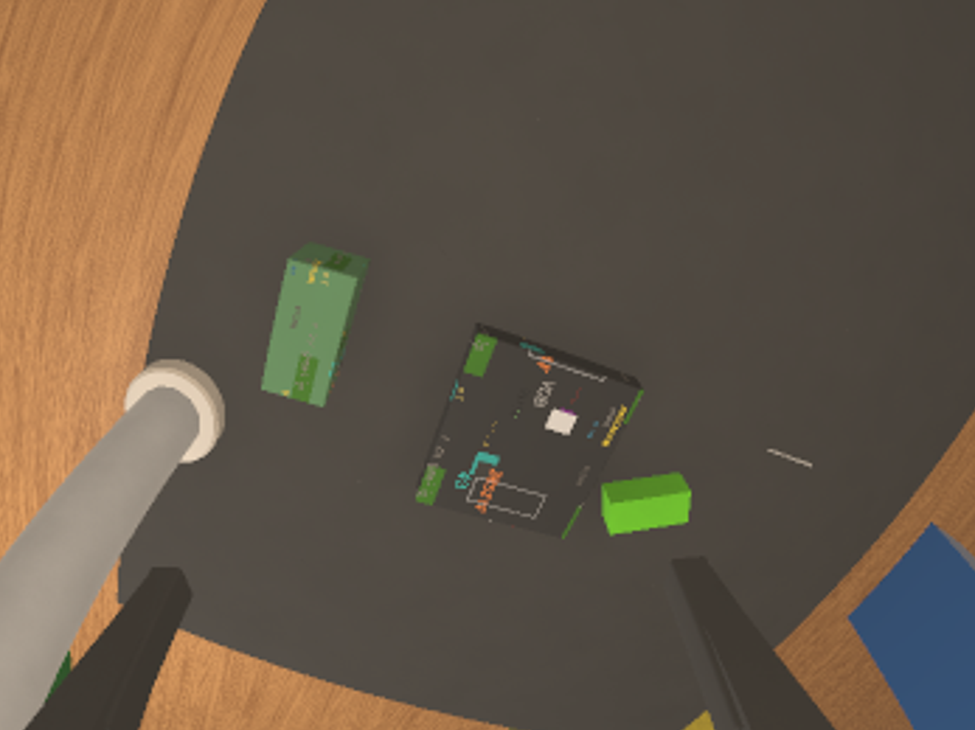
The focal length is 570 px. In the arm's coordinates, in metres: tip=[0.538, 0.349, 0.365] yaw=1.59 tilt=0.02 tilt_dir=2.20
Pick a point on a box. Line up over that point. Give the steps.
Box: pixel (313, 321)
Spot straight below the gripper: (442, 245)
Error right in the image ≈ -0.085 m
Error up in the image ≈ -0.034 m
Image right, in the arm's axes = (cos(yaw), sin(yaw)) = (cos(1.59), sin(1.59)) = (-0.019, 1.000)
Image up, in the arm's axes = (-sin(yaw), cos(yaw)) = (-1.000, -0.019)
Move = error right × image right + error up × image up = -0.085 × (-0.019, 1.000) + (-0.034) × (-1.000, -0.019) = (0.036, -0.084) m
New position = tip + move = (0.538, 0.349) + (0.036, -0.084) = (0.574, 0.265) m
Distance to move = √(0.036² + (-0.084)²) = 0.091 m
Lined up already (within 0.02 m)? 0.091 ≥ 0.02, so no
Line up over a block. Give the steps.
Block: pixel (644, 503)
Spot straight below the gripper: (442, 245)
Error right in the image ≈ 0.165 m
Error up in the image ≈ -0.212 m
Image right, in the arm's axes = (cos(yaw), sin(yaw)) = (cos(1.59), sin(1.59)) = (-0.019, 1.000)
Image up, in the arm's axes = (-sin(yaw), cos(yaw)) = (-1.000, -0.019)
Move = error right × image right + error up × image up = 0.165 × (-0.019, 1.000) + (-0.212) × (-1.000, -0.019) = (0.209, 0.169) m
New position = tip + move = (0.538, 0.349) + (0.209, 0.169) = (0.747, 0.518) m
Distance to move = √(0.209² + 0.169²) = 0.269 m
Lined up already (within 0.02 m)? 0.269 ≥ 0.02, so no
